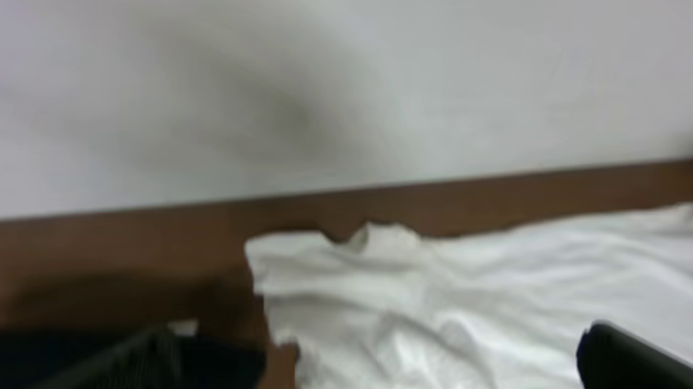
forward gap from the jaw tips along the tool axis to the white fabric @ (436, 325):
10.4 inches
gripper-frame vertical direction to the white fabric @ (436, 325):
down
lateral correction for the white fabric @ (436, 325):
right
